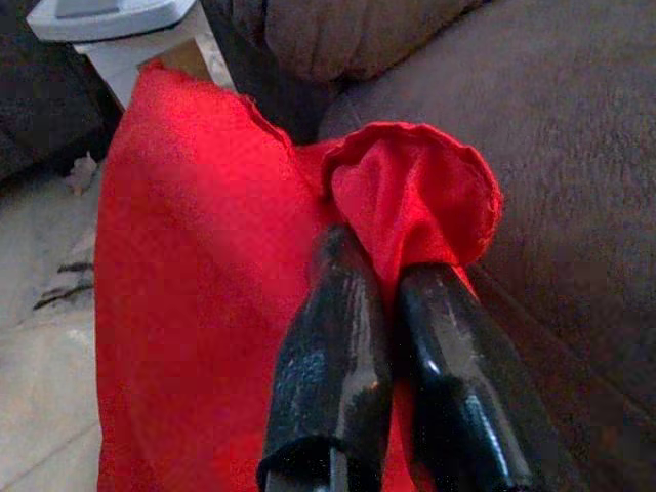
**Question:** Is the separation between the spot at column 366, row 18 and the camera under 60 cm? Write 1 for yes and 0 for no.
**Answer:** 1

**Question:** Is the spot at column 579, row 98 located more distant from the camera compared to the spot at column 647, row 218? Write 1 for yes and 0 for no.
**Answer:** 1

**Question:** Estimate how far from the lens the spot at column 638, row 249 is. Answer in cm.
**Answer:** 17.7 cm.

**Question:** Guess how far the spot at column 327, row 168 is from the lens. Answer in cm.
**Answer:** 10.4 cm.

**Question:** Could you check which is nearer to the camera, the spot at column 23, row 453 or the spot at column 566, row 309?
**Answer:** The spot at column 566, row 309.

